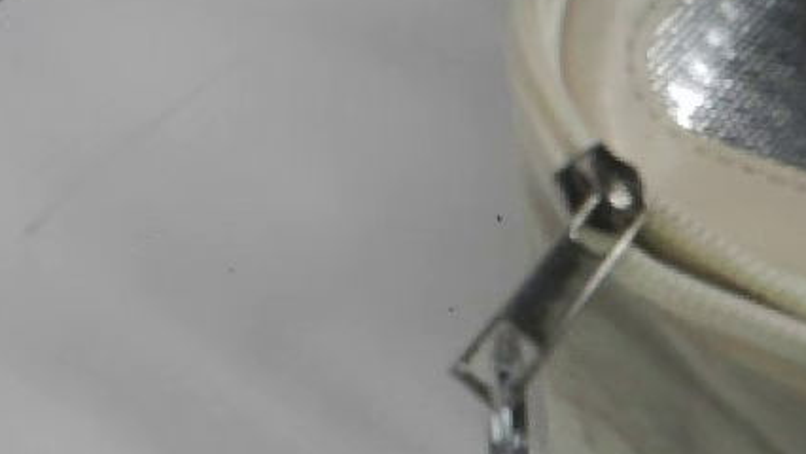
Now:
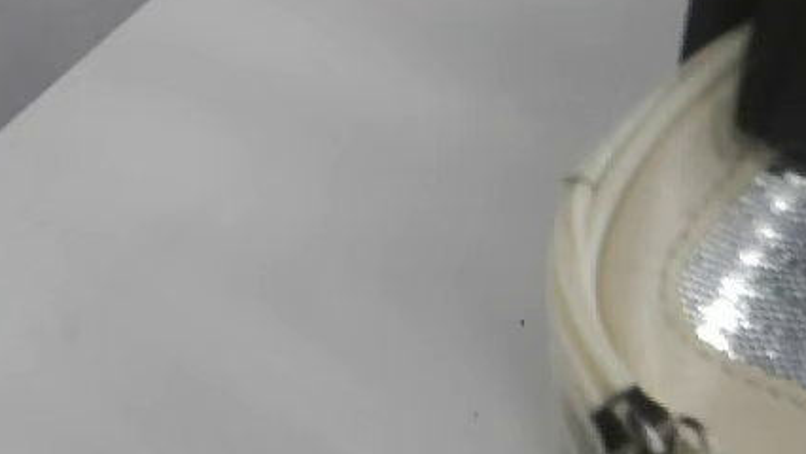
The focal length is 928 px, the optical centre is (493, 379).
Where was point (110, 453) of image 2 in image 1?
[82, 341]
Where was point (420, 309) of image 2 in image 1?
[401, 202]
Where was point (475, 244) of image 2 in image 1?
[458, 139]
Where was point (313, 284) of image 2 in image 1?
[291, 178]
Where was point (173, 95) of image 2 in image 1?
out of view
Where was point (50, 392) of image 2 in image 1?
[21, 282]
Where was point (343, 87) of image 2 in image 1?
out of view
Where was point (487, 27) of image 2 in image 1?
out of view
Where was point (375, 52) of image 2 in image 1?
out of view
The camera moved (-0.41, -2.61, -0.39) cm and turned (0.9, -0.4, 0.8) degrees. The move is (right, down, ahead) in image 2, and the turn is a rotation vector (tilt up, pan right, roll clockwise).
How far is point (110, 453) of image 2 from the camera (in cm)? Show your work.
In image 1: (82, 341)
Lens distortion: small
Corrected for the turn = (82, 341) rotated by (-0.9, 0.4, -0.8) degrees = (90, 361)
Parallax in y = 361 - 453 = -92 px
Pixels from centre = 361 - 379 = -18 px
Depth = (focal length * move down - pixels from centre * move ahead) / parallax = (928 * (-2.61) - (-18) * (-0.39)) / (-92) = (-2422.08 - 7.02) / (-92) = -2429.1 / (-92) = 26.4 cm
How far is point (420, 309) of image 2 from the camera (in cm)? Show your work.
In image 1: (401, 202)
Lens distortion: small
Corrected for the turn = (401, 202) rotated by (-0.9, 0.4, -0.8) degrees = (405, 218)
Parallax in y = 218 - 309 = -91 px
Pixels from centre = 218 - 379 = -161 px
Depth = (focal length * move down - pixels from centre * move ahead) / parallax = (928 * (-2.61) - (-161) * (-0.39)) / (-91) = (-2422.08 - 62.79) / (-91) = -2484.87 / (-91) = 27.3 cm
